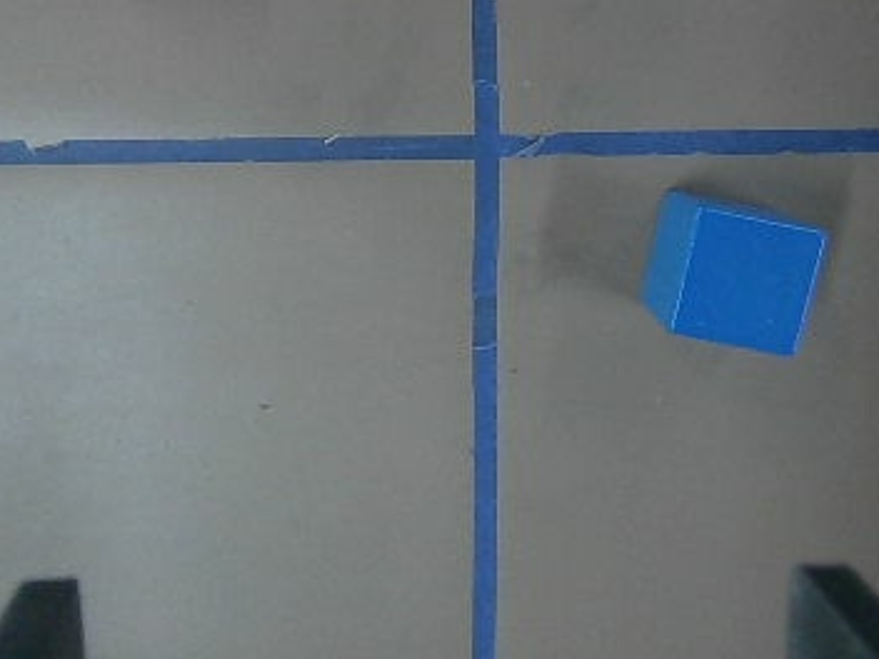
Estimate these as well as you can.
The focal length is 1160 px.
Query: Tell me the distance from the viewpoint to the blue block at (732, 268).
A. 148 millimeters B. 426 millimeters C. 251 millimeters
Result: B.
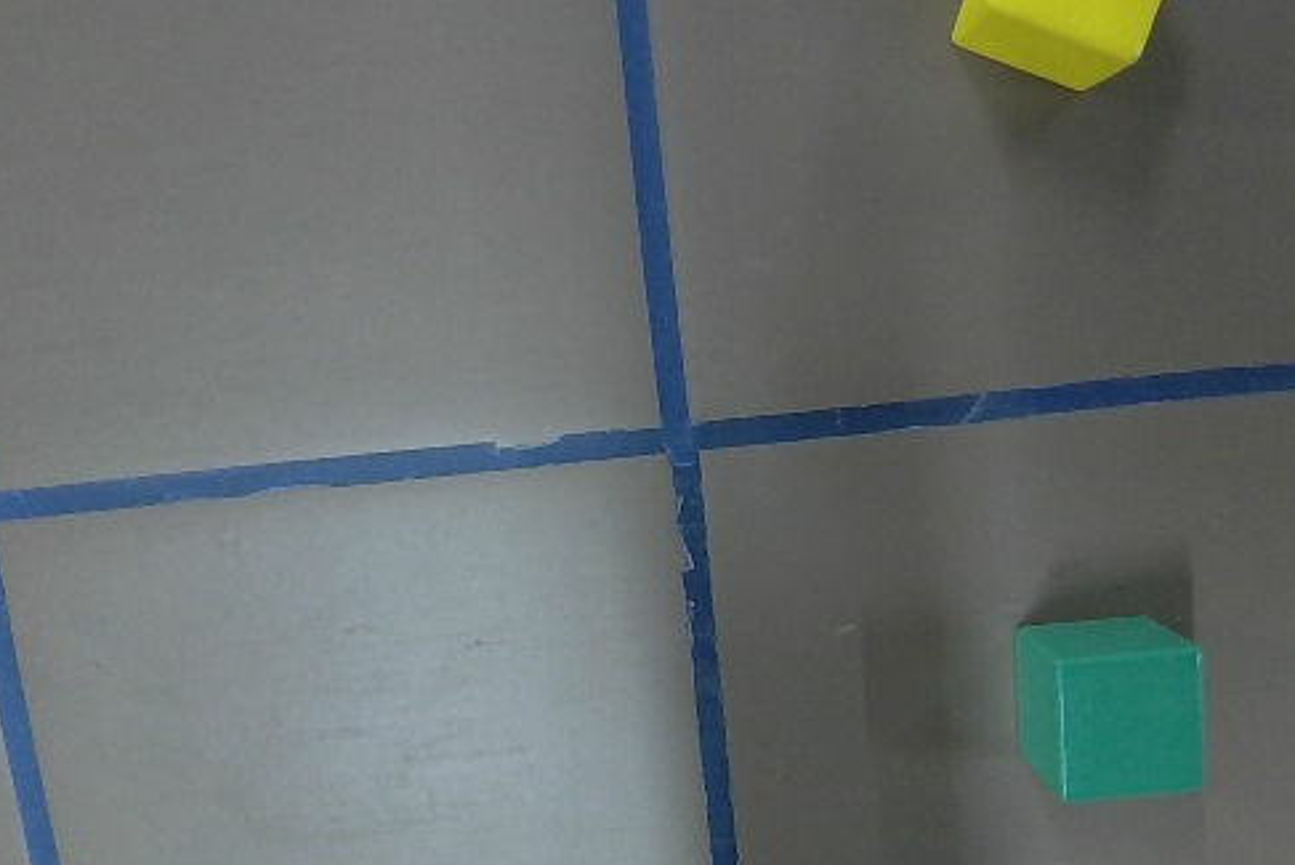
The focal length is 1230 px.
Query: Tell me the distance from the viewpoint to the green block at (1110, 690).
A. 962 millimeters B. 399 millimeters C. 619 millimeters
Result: B.
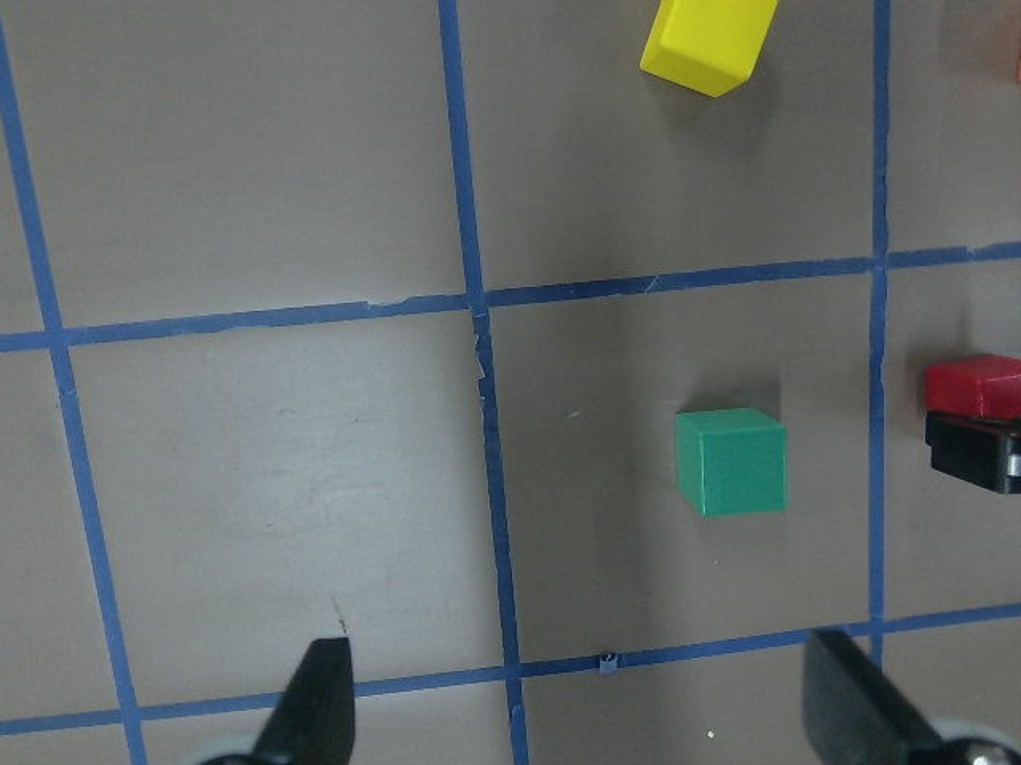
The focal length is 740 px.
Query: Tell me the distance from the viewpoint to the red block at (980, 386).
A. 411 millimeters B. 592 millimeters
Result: A.
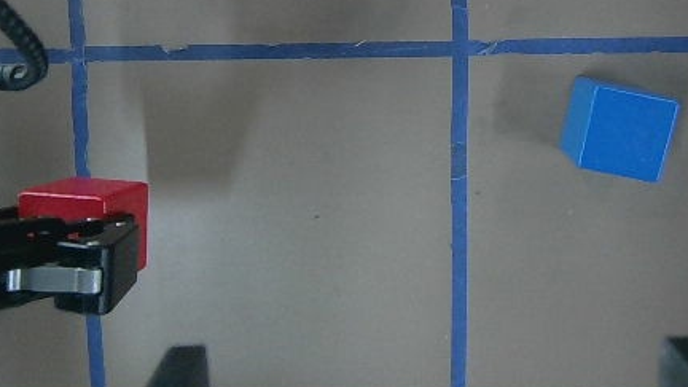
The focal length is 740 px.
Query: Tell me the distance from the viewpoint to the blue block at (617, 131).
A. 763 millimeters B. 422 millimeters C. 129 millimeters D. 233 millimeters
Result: B.
